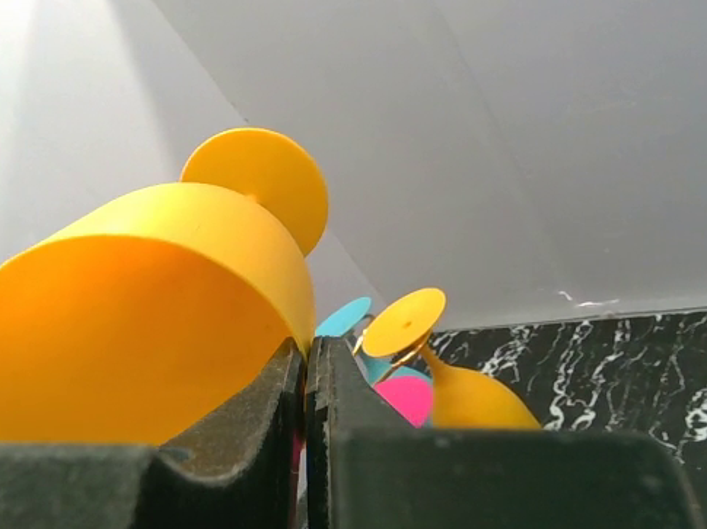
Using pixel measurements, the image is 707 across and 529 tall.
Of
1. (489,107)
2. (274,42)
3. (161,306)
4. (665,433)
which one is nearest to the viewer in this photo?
(161,306)

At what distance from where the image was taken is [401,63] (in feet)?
2.559

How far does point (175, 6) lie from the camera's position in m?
0.911

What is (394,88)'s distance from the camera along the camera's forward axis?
813mm

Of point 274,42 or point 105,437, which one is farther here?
point 274,42

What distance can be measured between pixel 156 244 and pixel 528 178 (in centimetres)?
73.2

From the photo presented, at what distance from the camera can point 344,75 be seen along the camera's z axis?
841 millimetres

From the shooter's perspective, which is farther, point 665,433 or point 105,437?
point 665,433

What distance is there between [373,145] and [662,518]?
0.892 metres

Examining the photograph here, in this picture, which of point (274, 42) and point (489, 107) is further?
point (274, 42)

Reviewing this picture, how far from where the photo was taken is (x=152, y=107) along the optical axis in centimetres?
89.9

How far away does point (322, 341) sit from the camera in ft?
0.441

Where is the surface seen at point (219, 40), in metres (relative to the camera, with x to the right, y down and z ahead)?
(-0.213, -0.356, 0.914)

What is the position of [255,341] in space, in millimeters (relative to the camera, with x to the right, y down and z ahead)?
(-24, 19, 139)

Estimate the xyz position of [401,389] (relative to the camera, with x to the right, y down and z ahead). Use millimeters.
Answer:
(31, 81, 367)

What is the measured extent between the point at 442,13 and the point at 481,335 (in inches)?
20.43

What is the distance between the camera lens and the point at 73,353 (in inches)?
5.50

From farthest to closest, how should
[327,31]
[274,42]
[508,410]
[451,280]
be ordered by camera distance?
[451,280], [274,42], [327,31], [508,410]

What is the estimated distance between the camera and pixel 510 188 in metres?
0.816

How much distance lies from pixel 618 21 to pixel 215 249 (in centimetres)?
62.3

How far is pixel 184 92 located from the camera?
0.939 meters

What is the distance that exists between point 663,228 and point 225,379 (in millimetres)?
717
